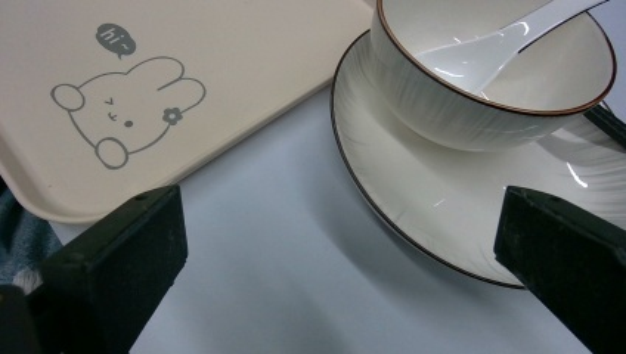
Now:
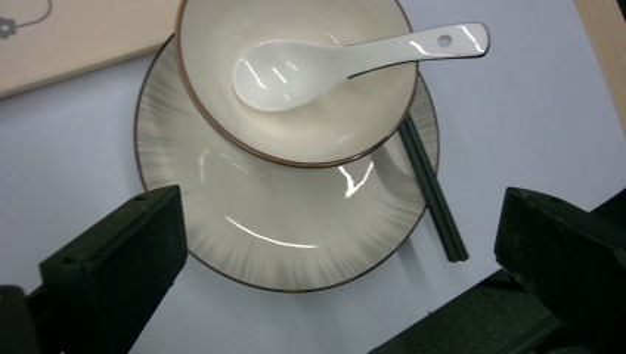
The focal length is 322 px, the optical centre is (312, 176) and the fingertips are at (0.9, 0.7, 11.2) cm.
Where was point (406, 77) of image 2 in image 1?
[581, 28]
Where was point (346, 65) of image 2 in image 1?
[512, 42]
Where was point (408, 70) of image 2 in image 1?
[581, 20]
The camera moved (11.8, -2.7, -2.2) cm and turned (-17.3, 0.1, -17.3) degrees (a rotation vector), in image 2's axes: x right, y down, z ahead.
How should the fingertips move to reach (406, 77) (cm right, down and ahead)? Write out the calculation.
In image 1: (581, 28)
Lens distortion: small
With the camera's turn undone = (581, 28) rotated by (17.3, -0.1, 17.3) degrees = (678, 1)
Shift in x = 678 - 406 = 272 px
Pixels from centre = 678 - 312 = 366 px
Depth = (focal length * move right - pixels from centre * move ahead) / shift = (322 * 11.8 - 366 * (-2.2)) / 272 = (3799.6 - (-805.2)) / 272 = 4604.8 / 272 = 16.9 cm
Right of the camera = (x - centre x) * depth / focal length = (406 - 312) * 16.9 / 322 = 4.9 cm
Down from the camera = (y - centre y) * depth / focal length = (77 - 176) * 16.9 / 322 = -5.2 cm
Offset = (right, down, depth) - fingertips = (4.9, -5.2, 16.9) - (0.9, 0.7, 11.2) = (4.0, -5.9, 5.7) cm
Between the fingers? no
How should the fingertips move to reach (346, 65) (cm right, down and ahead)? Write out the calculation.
In image 1: (512, 42)
Lens distortion: small
With the camera's turn undone = (512, 42) rotated by (17.3, -0.1, 17.3) degrees = (595, -7)
Shift in x = 595 - 346 = 249 px
Pixels from centre = 595 - 312 = 283 px
Depth = (focal length * move right - pixels from centre * move ahead) / shift = (322 * 11.8 - 283 * (-2.2)) / 249 = (3799.6 - (-622.6)) / 249 = 4422.2 / 249 = 17.8 cm
Right of the camera = (x - centre x) * depth / focal length = (346 - 312) * 17.8 / 322 = 1.9 cm
Down from the camera = (y - centre y) * depth / focal length = (65 - 176) * 17.8 / 322 = -6.1 cm
Offset = (right, down, depth) - fingertips = (1.9, -6.1, 17.8) - (0.9, 0.7, 11.2) = (1.0, -6.8, 6.6) cm
Between the fingers? no
